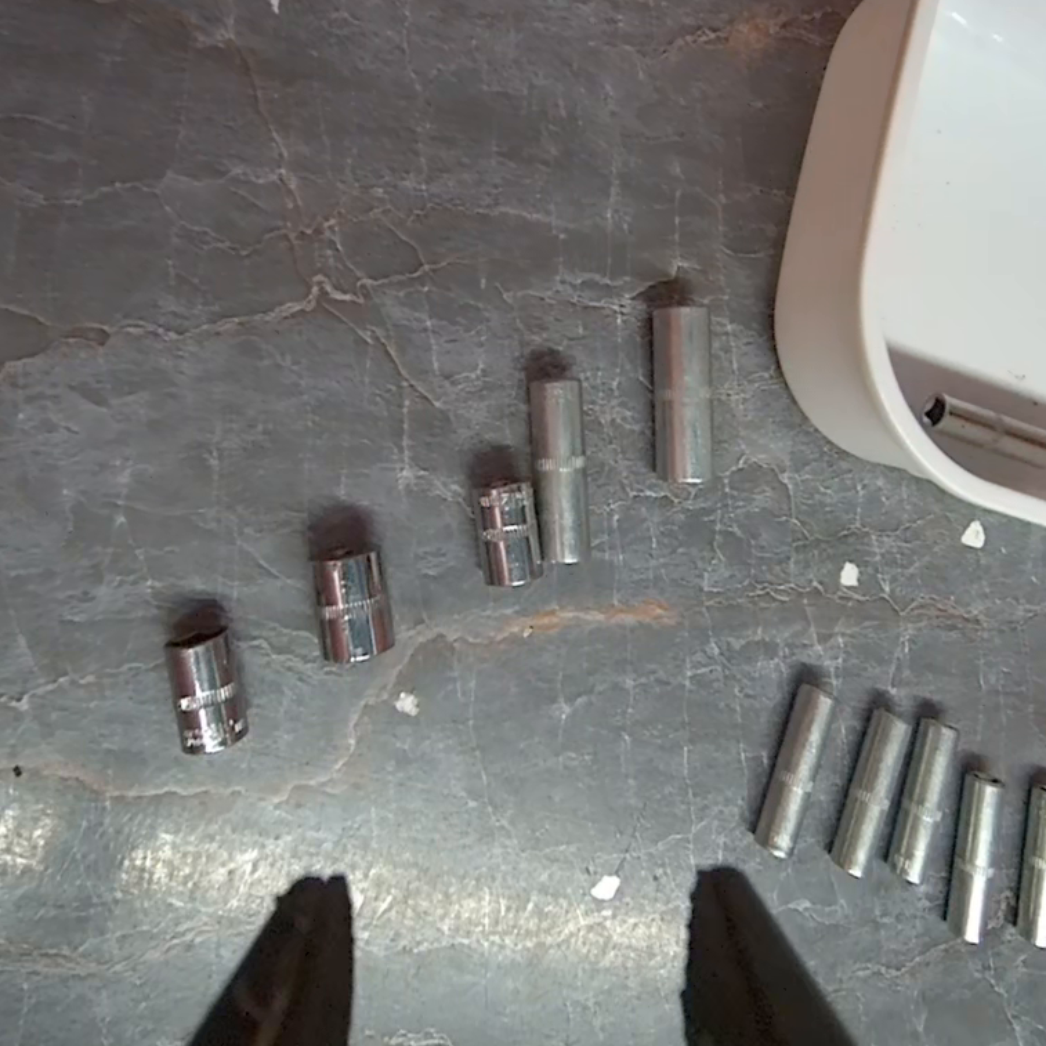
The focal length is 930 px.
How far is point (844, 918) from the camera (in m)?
0.29
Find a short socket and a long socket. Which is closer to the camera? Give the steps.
Short socket: pixel (198, 658), depth ≈ 22.9 cm
Long socket: pixel (879, 756), depth ≈ 28.8 cm
Depths: 22.9 < 28.8
Closer to the camera: short socket
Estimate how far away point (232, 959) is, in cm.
24.4
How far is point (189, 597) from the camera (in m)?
0.24
